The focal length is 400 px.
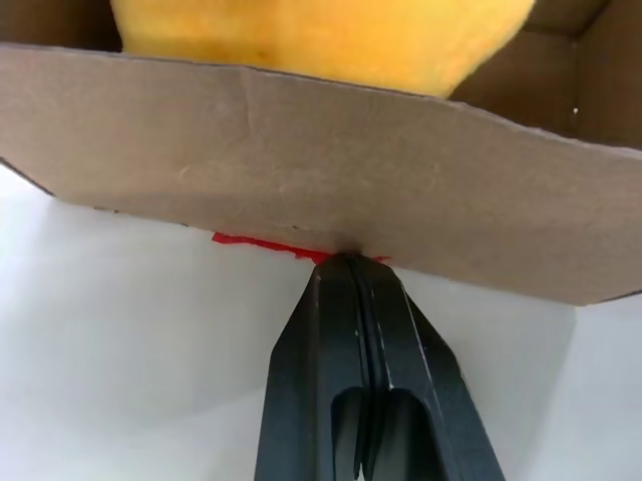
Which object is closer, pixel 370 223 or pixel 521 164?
pixel 521 164

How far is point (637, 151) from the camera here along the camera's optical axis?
49 mm

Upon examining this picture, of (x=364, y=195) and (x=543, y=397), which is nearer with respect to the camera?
(x=364, y=195)

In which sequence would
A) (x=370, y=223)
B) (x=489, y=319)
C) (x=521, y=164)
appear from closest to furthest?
(x=521, y=164), (x=370, y=223), (x=489, y=319)

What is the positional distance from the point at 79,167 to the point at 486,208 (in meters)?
0.08

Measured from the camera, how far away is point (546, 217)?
0.207 ft

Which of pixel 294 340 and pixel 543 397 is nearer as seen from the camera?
pixel 294 340

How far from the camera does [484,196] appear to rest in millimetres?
61

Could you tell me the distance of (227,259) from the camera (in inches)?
4.20

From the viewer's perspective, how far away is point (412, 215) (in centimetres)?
7.1

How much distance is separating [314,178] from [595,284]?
72mm

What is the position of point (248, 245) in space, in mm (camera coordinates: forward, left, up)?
(108, 20, -1)

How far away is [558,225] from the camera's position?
65mm

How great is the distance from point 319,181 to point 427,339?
3.1cm

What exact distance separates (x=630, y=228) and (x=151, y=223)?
10.7 centimetres

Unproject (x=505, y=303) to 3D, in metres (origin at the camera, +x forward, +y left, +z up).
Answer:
(0.110, -0.052, -0.017)

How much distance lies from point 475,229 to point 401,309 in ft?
0.07

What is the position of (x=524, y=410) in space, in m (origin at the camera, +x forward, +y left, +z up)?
(0.102, -0.053, -0.044)

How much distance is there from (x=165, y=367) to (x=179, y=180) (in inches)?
2.00

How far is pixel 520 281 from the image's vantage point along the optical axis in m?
0.10

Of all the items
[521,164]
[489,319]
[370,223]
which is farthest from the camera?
[489,319]

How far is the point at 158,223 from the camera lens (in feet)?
0.36

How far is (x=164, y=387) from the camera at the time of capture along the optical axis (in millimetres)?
97
